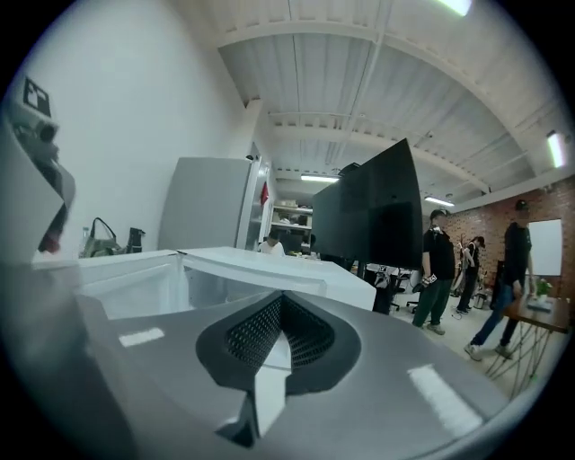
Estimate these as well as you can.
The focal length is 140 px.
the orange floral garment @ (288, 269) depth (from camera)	orange floral garment not visible
